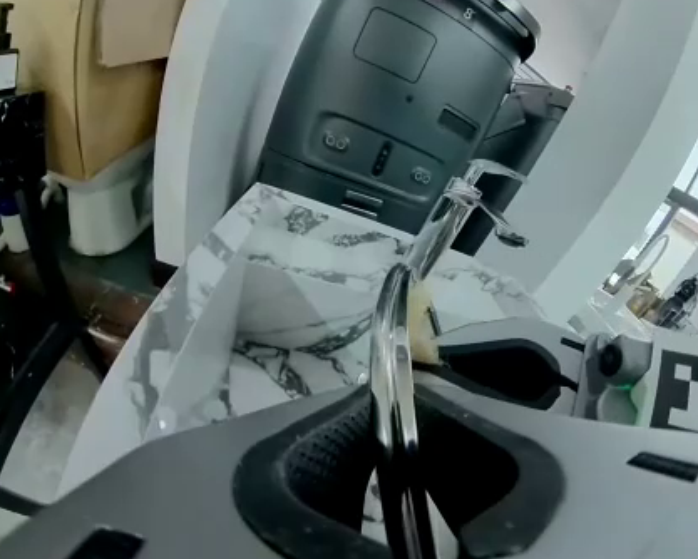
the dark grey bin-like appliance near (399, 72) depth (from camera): 46.8 centimeters
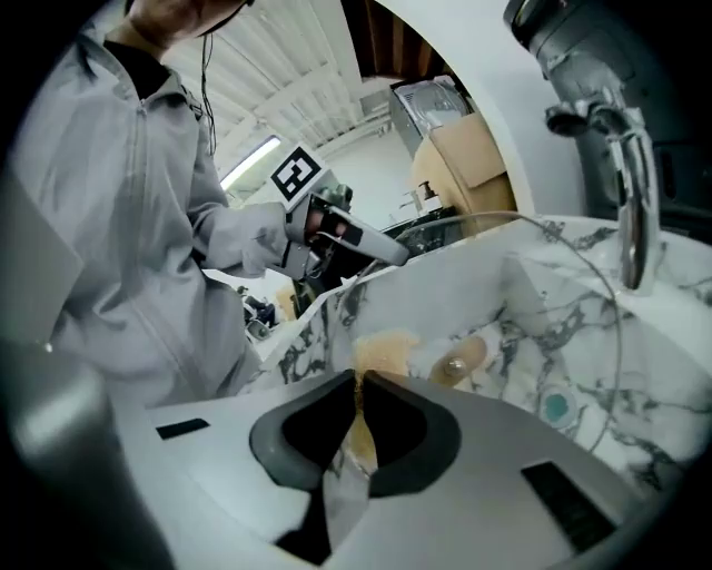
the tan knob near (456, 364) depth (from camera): 24.3 centimeters
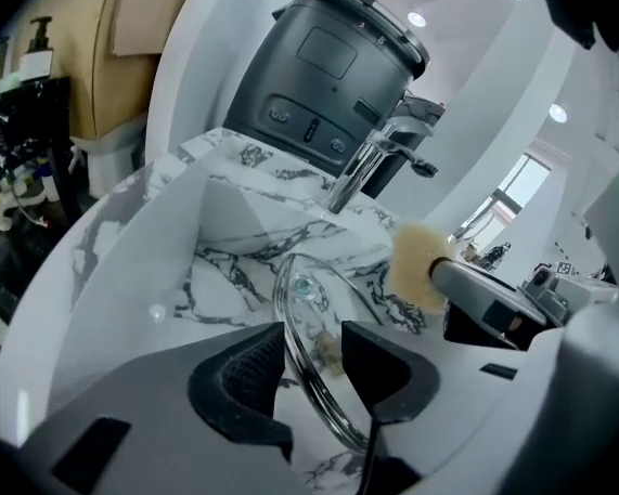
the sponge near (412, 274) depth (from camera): 13.9 centimeters
